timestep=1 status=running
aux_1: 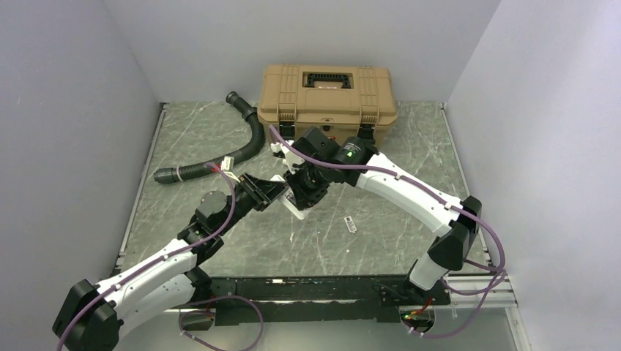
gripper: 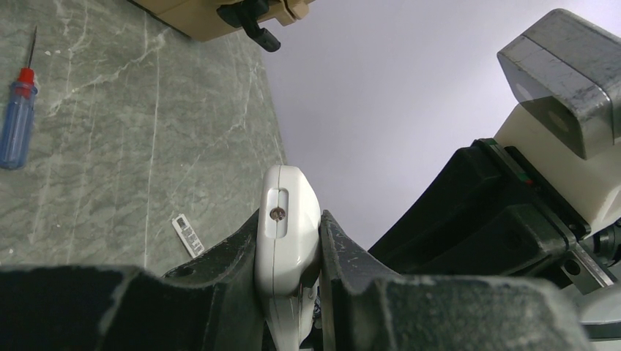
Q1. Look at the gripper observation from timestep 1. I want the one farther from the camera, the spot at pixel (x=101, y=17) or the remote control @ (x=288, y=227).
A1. the spot at pixel (x=101, y=17)

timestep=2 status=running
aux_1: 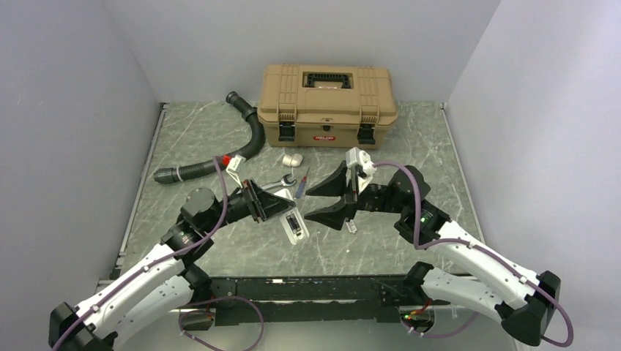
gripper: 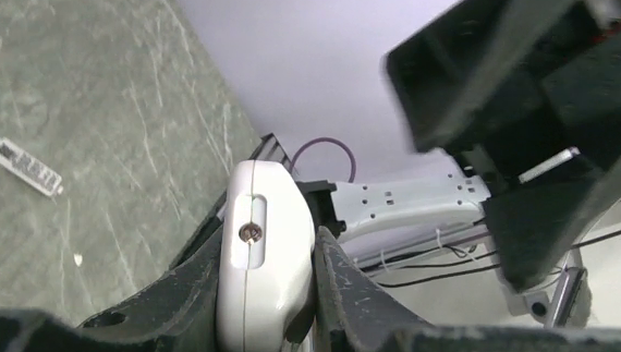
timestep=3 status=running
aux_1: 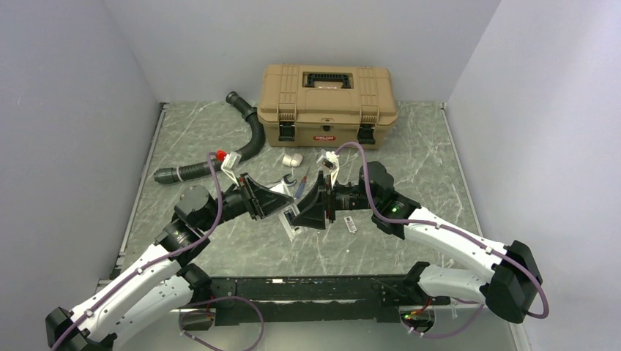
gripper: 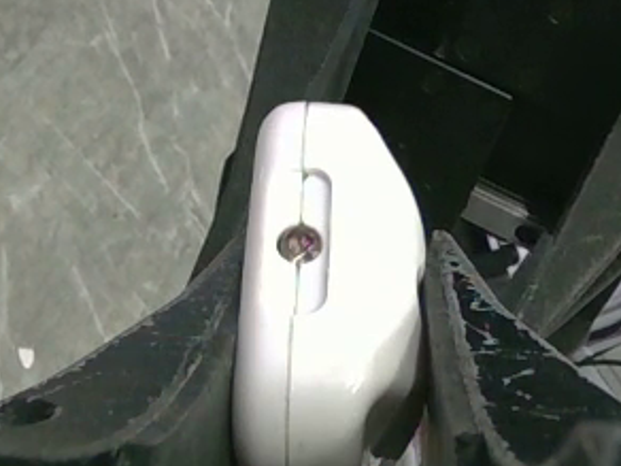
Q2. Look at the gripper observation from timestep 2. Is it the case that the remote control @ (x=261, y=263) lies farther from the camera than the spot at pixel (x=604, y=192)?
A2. nope

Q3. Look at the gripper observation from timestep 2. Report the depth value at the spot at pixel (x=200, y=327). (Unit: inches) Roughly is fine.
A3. 3 inches

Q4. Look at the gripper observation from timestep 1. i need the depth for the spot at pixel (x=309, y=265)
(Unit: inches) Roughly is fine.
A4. 4 inches

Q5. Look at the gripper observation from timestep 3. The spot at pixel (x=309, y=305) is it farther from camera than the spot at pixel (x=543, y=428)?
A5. yep

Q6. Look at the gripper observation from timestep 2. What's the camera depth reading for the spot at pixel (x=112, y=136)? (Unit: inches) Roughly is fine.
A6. 19 inches

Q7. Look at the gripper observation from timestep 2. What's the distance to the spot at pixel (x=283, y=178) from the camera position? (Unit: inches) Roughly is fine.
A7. 4 inches

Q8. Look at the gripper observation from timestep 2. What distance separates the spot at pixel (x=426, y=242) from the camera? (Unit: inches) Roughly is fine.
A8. 33 inches

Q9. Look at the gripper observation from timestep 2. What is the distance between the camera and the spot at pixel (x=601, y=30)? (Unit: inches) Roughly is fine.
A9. 8 inches

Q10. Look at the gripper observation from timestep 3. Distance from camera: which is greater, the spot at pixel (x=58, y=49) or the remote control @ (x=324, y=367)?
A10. the spot at pixel (x=58, y=49)

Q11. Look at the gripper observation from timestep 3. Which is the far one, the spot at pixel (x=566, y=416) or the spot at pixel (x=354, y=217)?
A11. the spot at pixel (x=354, y=217)

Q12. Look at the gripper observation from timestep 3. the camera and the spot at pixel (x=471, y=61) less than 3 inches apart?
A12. nope

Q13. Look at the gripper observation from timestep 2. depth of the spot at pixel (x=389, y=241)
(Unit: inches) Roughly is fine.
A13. 34 inches

